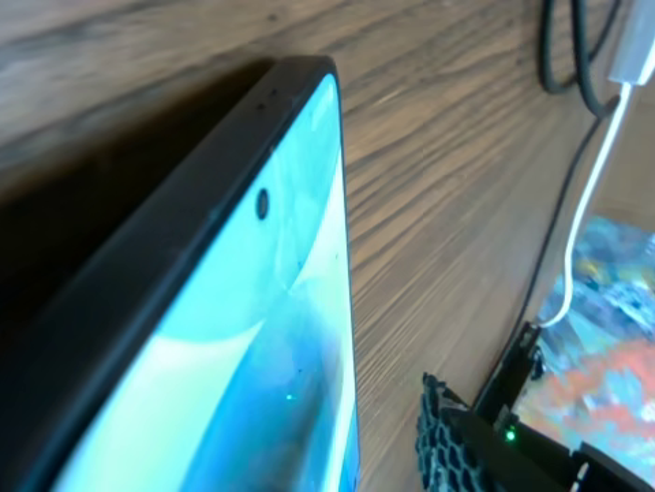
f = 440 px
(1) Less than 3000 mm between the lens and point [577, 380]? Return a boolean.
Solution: true
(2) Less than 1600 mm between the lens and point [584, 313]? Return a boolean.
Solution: true
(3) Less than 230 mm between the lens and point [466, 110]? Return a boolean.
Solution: true
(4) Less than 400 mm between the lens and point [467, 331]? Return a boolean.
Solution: true
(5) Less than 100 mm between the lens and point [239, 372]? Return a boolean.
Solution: true
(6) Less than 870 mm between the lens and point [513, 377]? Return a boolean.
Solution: true
